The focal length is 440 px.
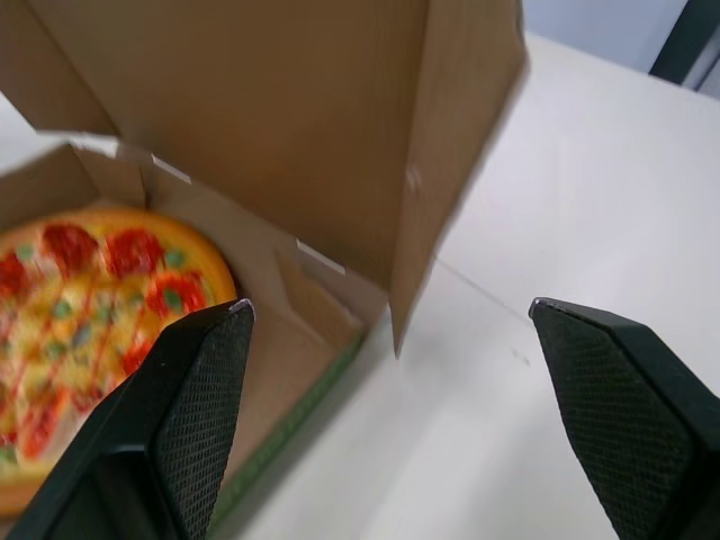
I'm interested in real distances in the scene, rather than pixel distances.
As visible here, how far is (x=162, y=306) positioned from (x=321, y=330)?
83 millimetres

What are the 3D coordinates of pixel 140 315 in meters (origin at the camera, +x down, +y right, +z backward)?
(0.022, -0.113, -0.224)

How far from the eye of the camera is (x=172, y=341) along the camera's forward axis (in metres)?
0.073

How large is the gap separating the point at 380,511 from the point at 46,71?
0.295m

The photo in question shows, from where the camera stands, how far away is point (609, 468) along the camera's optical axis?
72 millimetres

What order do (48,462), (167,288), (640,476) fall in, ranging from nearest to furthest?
(640,476) < (48,462) < (167,288)

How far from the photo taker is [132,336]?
217 mm

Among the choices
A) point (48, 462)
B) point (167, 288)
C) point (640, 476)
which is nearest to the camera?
point (640, 476)

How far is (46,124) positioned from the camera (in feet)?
0.880

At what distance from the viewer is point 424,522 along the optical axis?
7.34 inches

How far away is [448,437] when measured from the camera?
210 millimetres

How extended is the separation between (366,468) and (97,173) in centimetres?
25.2

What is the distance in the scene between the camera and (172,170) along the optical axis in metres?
0.292

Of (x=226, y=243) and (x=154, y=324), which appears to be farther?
(x=226, y=243)

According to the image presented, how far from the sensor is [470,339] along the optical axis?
0.804 feet

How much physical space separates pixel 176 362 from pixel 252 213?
21.8 centimetres

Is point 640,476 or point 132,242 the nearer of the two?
point 640,476

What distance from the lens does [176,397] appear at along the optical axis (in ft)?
0.202

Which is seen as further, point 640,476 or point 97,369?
point 97,369

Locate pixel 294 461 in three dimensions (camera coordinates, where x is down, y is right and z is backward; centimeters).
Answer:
(8.7, -3.1, -20.3)

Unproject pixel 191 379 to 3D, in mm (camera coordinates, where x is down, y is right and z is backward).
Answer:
(16, -26, -66)

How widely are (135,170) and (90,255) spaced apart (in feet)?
0.217

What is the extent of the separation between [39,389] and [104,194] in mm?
153
